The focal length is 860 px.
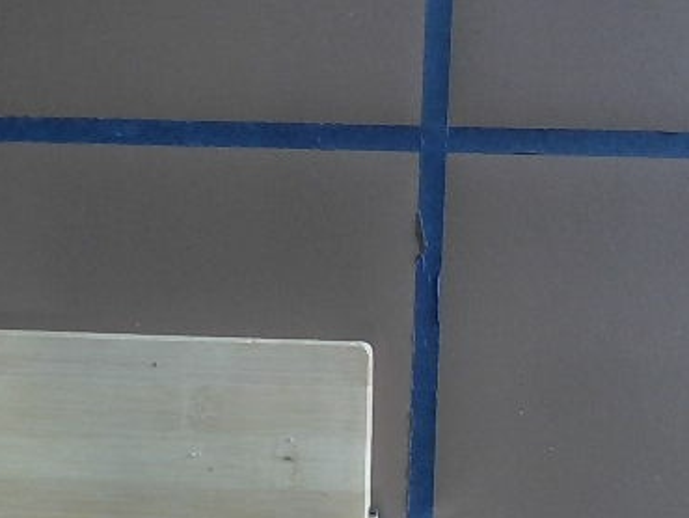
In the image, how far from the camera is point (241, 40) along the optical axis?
13.52 inches

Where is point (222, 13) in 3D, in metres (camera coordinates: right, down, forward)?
(-0.047, -0.095, 0.344)

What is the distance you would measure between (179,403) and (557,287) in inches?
5.92

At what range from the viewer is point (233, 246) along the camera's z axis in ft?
1.12

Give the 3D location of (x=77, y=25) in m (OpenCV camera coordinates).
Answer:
(-0.104, -0.092, 0.351)

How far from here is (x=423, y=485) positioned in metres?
0.33

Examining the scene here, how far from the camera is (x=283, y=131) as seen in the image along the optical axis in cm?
34.0

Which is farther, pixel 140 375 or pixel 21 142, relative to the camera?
pixel 21 142

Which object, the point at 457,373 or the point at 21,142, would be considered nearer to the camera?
the point at 457,373

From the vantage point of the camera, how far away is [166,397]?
32.9 centimetres

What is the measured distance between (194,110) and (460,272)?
4.79 inches

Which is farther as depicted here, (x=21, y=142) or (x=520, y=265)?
(x=21, y=142)

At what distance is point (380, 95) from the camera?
336 mm

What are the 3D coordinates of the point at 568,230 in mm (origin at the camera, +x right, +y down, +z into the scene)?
(86, -11, 327)

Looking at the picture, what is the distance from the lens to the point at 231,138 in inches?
13.49

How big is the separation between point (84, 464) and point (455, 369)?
0.475 ft

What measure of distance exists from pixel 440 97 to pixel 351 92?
0.04 m

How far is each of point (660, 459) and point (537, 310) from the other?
74 mm

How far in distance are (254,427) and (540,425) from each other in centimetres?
11.0

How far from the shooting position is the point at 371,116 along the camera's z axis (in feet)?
1.10

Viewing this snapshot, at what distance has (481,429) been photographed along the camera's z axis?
32.8 cm
